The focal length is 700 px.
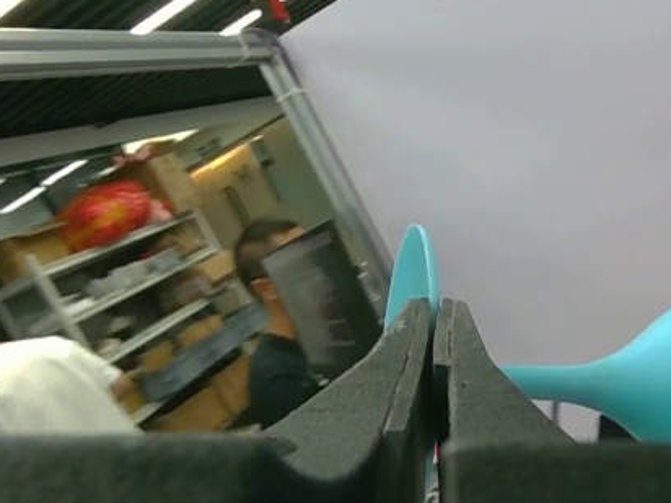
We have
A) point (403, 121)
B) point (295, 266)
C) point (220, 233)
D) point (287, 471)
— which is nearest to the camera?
point (287, 471)

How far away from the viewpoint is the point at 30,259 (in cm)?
438.8

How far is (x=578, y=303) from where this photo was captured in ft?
2.86

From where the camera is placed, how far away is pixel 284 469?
42 mm

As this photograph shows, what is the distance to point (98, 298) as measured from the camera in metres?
4.49

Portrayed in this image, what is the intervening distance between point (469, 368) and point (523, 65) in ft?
2.57

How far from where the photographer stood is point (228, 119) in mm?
5755

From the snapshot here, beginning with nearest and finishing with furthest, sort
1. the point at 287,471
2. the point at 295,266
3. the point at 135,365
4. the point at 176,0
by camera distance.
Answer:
the point at 287,471
the point at 295,266
the point at 176,0
the point at 135,365

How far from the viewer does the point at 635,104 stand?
77.2 centimetres

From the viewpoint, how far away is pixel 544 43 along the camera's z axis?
797 mm

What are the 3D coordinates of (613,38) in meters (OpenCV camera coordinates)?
(0.322, -0.249, 0.763)

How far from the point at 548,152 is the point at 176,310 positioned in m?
4.22

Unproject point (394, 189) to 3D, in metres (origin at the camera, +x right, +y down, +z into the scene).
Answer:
(0.082, -0.083, 0.933)

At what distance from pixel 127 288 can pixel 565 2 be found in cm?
417.1

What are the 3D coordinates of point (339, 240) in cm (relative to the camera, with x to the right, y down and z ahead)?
(0.9, -1.5, 87.2)

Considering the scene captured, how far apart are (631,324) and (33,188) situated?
4632mm

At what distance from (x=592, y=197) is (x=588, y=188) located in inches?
0.51

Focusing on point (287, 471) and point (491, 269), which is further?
point (491, 269)

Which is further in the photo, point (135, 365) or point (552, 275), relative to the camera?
point (135, 365)

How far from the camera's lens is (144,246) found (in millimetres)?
4847

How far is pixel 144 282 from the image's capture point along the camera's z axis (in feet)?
15.50

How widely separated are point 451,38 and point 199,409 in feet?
12.77

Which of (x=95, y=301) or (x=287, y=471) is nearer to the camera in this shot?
(x=287, y=471)
